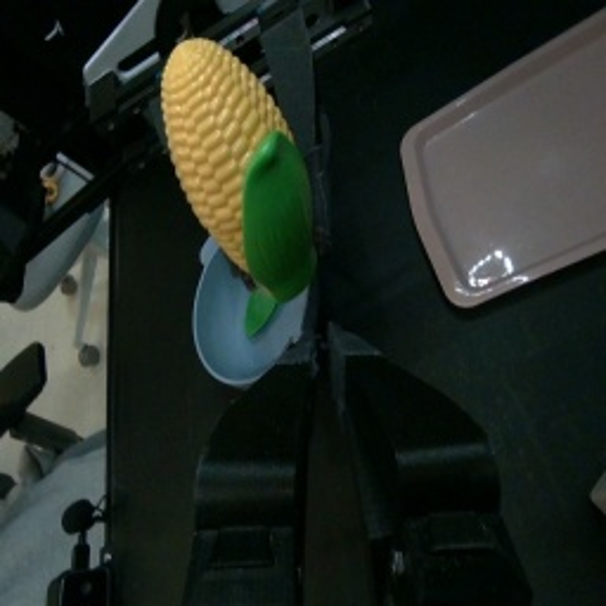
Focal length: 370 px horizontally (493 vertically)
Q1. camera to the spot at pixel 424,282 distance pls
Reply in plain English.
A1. The picture puts the spot at pixel 424,282 at a depth of 10.5 inches.

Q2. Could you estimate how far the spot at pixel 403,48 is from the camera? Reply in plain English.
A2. Relative to the camera, the spot at pixel 403,48 sits at a depth of 13.8 inches.

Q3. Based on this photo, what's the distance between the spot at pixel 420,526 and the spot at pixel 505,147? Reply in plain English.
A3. The spot at pixel 505,147 lies at a distance from the spot at pixel 420,526 of about 10.2 inches.

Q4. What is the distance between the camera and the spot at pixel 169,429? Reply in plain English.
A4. From the lens, the spot at pixel 169,429 is about 13.4 inches away.

